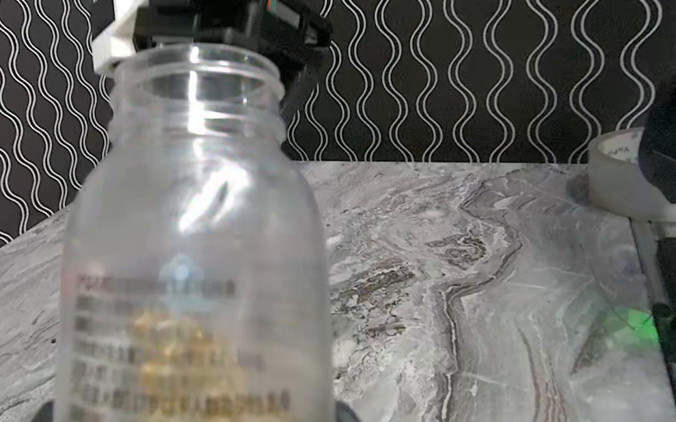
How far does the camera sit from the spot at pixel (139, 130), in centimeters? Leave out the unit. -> 7.1
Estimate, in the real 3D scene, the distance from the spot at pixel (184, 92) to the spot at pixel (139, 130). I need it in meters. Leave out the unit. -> 0.010
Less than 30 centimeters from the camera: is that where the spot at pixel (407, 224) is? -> no
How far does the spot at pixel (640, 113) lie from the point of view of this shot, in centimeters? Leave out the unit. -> 60.8
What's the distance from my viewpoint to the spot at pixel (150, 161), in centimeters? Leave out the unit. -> 6.9
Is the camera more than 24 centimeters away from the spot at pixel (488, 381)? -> yes
